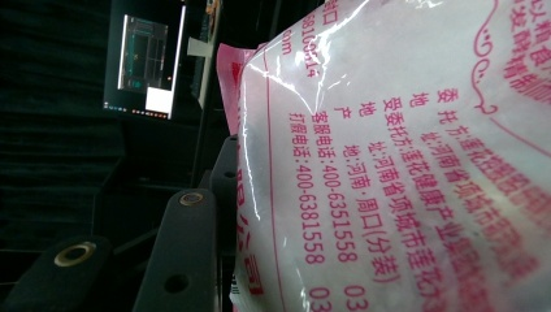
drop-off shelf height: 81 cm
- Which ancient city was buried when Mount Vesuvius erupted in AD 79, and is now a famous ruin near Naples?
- Pompeii was buried by the eruption of Mount Vesuvius.
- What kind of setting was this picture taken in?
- It was taken in a dimly lit indoor space with a dark curtain-like backdrop and a lit screen.
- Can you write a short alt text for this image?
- A close-up of a shiny package with pink Chinese print, beside dark gripper parts in a dim room.
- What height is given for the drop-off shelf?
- The drop-off shelf height is given as 81 cm.
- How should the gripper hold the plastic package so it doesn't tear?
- Gently, with a light, even squeeze.
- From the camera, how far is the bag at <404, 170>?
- 8.1 cm
